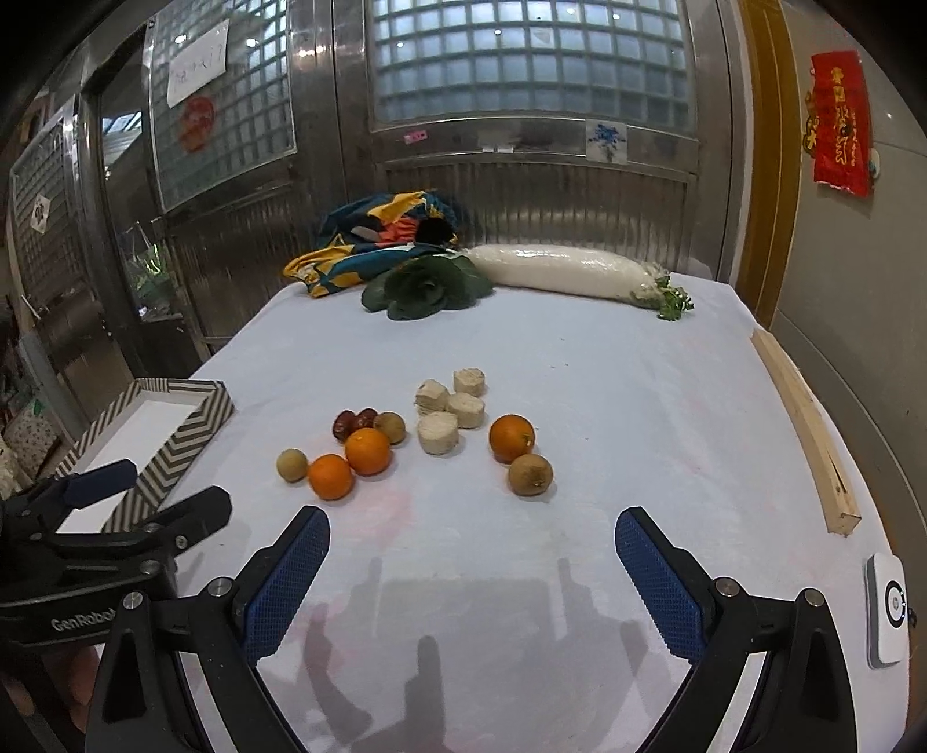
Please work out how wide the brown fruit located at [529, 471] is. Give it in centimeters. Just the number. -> 2.9
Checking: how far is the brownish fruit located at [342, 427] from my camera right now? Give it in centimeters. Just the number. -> 27.3
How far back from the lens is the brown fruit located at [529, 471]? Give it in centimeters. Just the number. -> 21.9
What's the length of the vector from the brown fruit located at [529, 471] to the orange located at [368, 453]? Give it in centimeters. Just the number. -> 10.9
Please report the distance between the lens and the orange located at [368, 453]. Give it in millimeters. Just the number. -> 241
